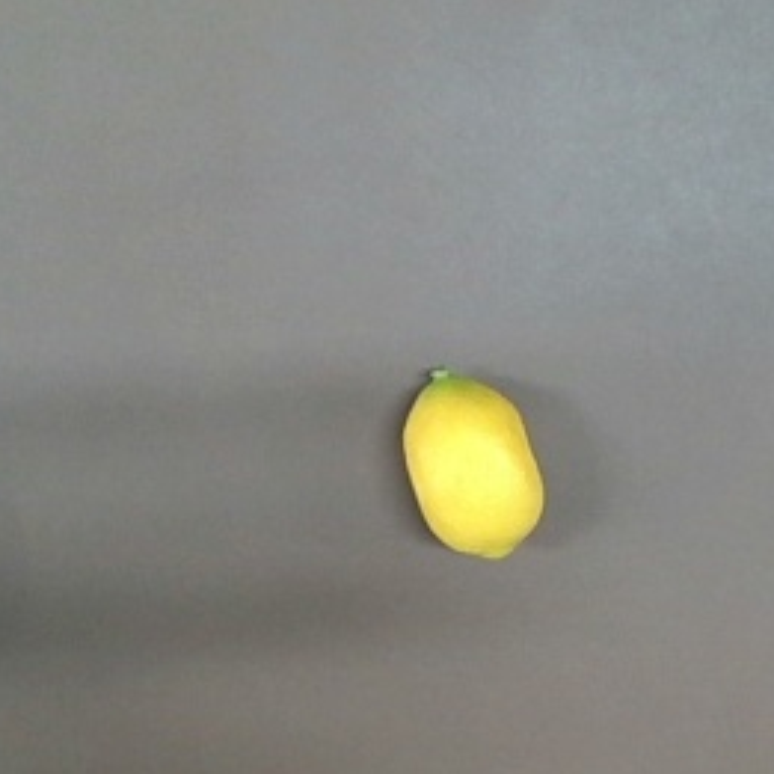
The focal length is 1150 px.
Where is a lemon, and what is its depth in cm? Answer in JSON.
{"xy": [473, 467], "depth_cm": 52.3}
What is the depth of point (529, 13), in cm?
53.0
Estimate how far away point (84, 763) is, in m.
0.618
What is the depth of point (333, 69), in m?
0.536
